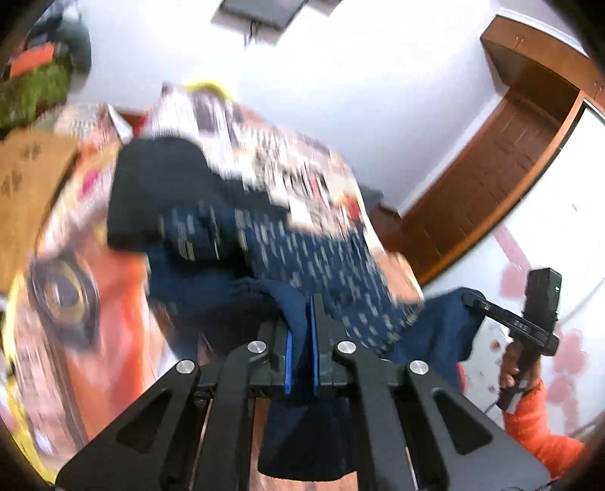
The spot at pixel x=442, y=91 — depth in m?
=> 1.346
Give a pixel on a black garment, and its distance along the optical axis in m. Not visible? Then just say not visible.
=> x=151, y=188, 0.262 m
